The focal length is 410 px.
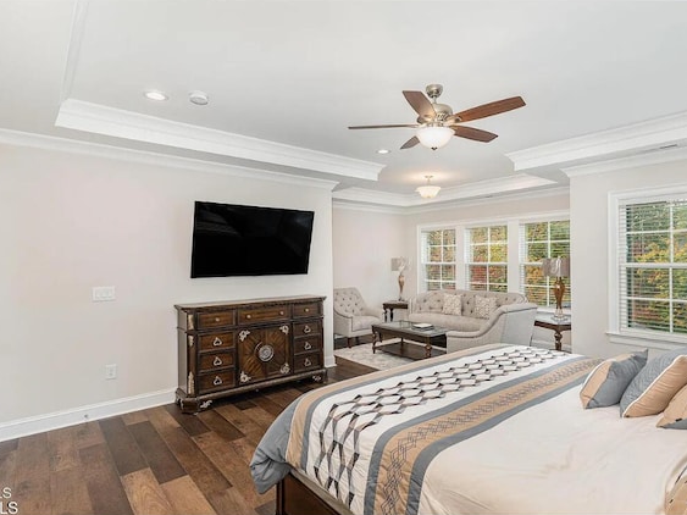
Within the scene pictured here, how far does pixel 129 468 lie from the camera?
9.47 ft

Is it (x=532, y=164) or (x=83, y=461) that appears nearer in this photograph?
(x=83, y=461)

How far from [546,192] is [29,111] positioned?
19.9ft

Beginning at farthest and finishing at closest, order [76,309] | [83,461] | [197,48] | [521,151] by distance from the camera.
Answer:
[521,151] → [76,309] → [83,461] → [197,48]

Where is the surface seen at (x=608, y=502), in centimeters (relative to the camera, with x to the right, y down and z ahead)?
(81, 75, 123)

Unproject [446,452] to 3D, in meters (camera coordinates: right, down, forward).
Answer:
(0.40, 0.75, 1.56)

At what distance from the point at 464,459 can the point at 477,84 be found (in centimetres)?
239

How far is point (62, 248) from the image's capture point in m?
3.66

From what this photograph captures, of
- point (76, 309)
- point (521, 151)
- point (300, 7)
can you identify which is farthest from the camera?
point (521, 151)

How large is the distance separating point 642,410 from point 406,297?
6.43 m

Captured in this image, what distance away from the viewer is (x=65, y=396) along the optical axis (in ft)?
12.0

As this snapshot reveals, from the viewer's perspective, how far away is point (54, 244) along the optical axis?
11.9ft

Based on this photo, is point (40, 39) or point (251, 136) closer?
point (40, 39)

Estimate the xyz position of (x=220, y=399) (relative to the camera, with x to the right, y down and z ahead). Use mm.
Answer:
(-1219, 1412, 4145)

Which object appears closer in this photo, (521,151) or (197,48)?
(197,48)

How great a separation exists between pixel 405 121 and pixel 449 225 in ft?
14.1

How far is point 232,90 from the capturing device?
9.55 ft

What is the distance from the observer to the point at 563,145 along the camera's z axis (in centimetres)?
409

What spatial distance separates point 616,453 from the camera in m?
1.52

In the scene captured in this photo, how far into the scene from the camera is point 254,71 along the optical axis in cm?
262

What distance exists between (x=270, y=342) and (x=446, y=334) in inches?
90.0

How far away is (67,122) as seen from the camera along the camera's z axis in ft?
10.7

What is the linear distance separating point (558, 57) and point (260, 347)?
3.58m
